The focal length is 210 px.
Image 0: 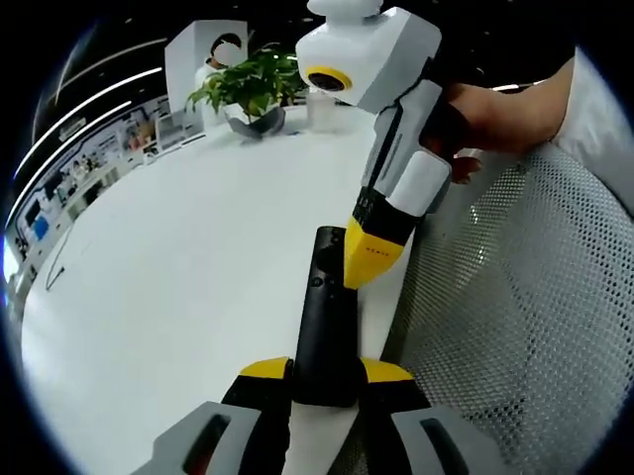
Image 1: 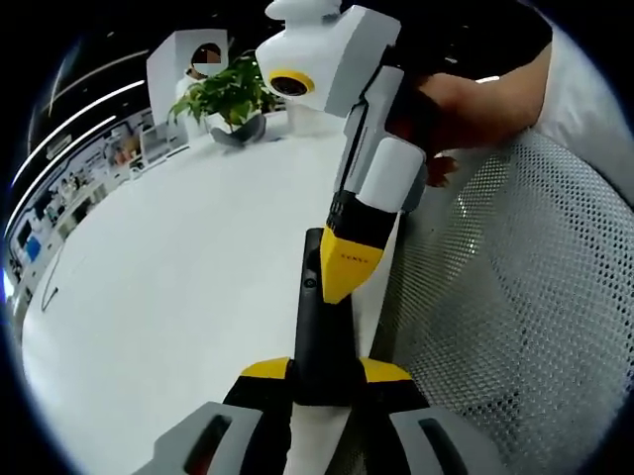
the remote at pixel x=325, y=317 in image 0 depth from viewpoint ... 13.4 cm
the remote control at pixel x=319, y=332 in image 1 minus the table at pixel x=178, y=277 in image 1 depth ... -5.7 cm
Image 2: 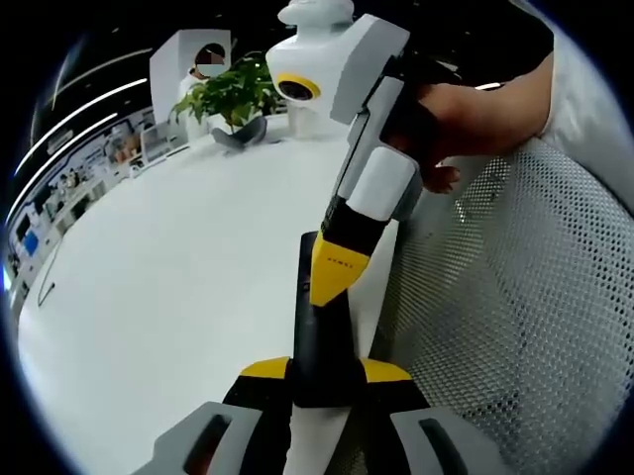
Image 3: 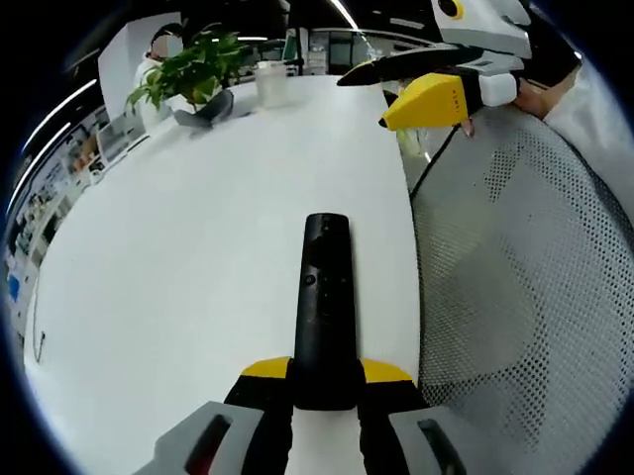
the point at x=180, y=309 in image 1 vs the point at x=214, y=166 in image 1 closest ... the point at x=180, y=309 in image 1
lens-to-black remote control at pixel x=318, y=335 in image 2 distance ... 12.0 cm
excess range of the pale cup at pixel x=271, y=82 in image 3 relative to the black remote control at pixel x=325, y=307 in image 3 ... 24.2 cm
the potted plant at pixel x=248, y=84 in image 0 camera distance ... 43.6 cm
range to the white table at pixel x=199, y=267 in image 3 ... 17.0 cm
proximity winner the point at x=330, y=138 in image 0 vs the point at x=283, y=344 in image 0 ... the point at x=283, y=344 in image 0
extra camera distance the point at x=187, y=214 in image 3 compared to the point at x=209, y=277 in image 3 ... 4.9 cm
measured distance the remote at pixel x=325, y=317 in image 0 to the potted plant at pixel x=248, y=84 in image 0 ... 66.8 cm
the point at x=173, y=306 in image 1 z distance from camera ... 15.7 cm
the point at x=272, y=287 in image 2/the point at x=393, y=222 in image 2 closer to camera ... the point at x=272, y=287 in image 2
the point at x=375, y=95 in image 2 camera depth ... 8.0 cm
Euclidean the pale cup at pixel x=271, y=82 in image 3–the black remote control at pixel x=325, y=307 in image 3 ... 53.9 cm
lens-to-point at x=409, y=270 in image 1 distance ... 18.2 cm
